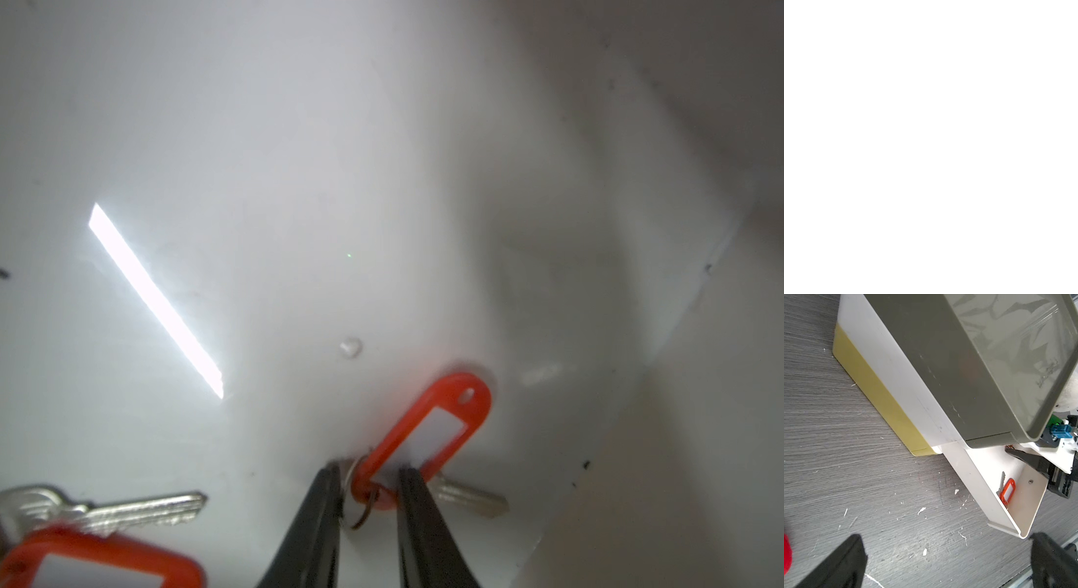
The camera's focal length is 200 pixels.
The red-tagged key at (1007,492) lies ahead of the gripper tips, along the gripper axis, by 0.20 m.
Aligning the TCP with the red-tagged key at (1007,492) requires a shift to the right.
